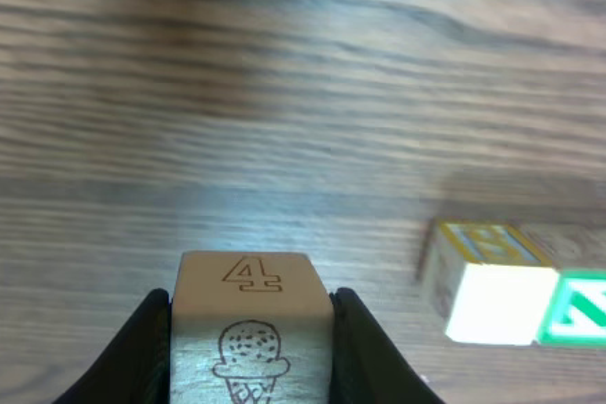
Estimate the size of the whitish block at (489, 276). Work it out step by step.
True size ≈ 4.2 cm
Edges: (486, 343), (492, 223)
Apparent size = sqrt((492 - 486)^2 + (343 - 223)^2) = 120 px
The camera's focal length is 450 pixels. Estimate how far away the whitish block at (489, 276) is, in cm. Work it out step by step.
Depth = focal length * true size / apparent size = 450 * 4.2 / 120 = 15.8 cm
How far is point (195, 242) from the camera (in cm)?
17.3
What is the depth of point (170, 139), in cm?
15.7
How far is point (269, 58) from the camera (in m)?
0.147
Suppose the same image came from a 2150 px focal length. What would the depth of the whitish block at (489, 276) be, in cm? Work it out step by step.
Depth = focal length * true size / apparent size = 2150 * 4.2 / 120 = 75.2 cm
